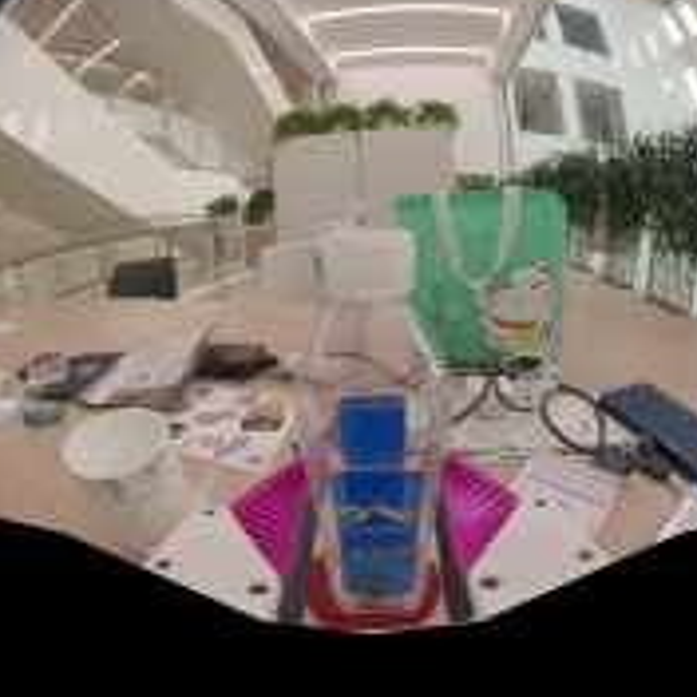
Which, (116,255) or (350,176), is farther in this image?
(116,255)

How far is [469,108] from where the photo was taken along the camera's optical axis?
18.138ft

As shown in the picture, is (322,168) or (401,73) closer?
(322,168)

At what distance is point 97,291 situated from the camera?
11.162 ft

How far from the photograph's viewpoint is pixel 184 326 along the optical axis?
750 mm

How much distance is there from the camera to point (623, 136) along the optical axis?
3317 millimetres

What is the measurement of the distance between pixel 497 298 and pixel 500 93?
752.6 cm

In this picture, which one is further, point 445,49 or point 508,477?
point 445,49

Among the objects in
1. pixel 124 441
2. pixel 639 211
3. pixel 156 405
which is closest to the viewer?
pixel 124 441

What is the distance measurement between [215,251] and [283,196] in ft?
3.448

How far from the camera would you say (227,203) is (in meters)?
3.041

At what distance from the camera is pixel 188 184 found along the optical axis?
14.003 ft

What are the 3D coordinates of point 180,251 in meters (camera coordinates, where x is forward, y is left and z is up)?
(4.386, 2.430, 1.324)

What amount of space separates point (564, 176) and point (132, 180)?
5195mm

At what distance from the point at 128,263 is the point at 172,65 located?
5.122 metres

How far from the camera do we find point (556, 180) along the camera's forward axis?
10.630 ft

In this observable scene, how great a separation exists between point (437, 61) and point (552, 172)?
4424 mm

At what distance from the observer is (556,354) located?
0.434m

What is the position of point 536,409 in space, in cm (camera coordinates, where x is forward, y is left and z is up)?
(33.8, -20.5, -7.2)

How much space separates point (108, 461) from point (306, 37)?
7075mm

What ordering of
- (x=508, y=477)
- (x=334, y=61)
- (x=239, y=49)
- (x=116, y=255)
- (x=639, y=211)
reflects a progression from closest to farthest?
(x=508, y=477) < (x=639, y=211) < (x=116, y=255) < (x=239, y=49) < (x=334, y=61)

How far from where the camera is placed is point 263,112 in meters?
5.191

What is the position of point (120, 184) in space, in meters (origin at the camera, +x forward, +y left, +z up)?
(3.061, 2.759, 1.842)
